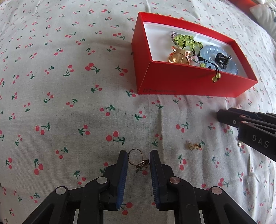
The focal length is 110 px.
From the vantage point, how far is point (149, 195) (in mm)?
114

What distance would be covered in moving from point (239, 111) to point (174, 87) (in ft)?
0.351

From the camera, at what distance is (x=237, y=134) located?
0.164m

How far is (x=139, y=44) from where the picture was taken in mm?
143

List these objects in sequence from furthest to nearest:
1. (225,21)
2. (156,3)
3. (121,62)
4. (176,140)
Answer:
(225,21) → (156,3) → (121,62) → (176,140)

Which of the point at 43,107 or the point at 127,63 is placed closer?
the point at 43,107

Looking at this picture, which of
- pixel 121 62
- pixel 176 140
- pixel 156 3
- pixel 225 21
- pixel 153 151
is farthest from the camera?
pixel 225 21

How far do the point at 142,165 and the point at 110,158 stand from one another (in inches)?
1.25

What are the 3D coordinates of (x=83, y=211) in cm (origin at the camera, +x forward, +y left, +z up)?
(4.8, 2.7, -4.8)

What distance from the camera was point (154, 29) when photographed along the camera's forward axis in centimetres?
15.3

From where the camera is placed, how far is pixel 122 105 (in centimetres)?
14.4

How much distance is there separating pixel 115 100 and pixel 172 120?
69mm

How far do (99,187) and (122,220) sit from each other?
0.221ft

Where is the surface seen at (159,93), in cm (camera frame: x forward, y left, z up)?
(15.9, -2.6, 2.2)

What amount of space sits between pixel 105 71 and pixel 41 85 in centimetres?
8.5

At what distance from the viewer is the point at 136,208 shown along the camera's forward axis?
0.106 meters

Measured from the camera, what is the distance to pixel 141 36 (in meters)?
0.136

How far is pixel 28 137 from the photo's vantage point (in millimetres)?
112

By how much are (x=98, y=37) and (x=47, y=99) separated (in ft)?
0.380

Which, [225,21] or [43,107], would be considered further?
[225,21]

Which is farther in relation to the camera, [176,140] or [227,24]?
[227,24]

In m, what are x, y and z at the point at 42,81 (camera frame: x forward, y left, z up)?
(0.137, 0.120, 0.040)

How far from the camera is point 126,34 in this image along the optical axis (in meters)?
0.188
